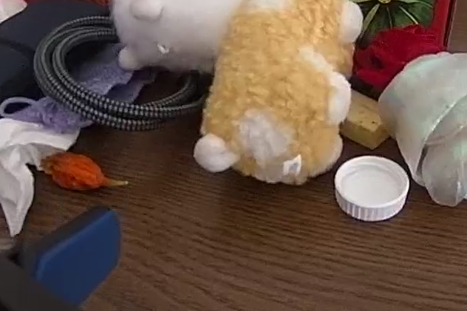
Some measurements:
To wedge a folded napkin into the gap between the white round lid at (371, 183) and the yellow-white plush toy, which side of the yellow-white plush toy should it go against, from the camera's view: left or right? Answer: Right.
If the arm must stay on the far side of the yellow-white plush toy from the white round lid, which side of the yellow-white plush toy should it be on, right or left? Answer: Left.
Sliding a ruler held flat across the picture from its bottom edge upward, which of the yellow-white plush toy or the white round lid does the ruler reach first? Answer: The white round lid.
To put the plastic bag at (461, 127) dead centre, is aiming the camera a bit more to the right the correct fix? Answer: Yes.
Is the yellow-white plush toy more likely than the white round lid to fit entirely within the robot hand? Answer: No.
Is it a mistake to think the yellow-white plush toy is smaller in real life than the white round lid? Answer: Yes.
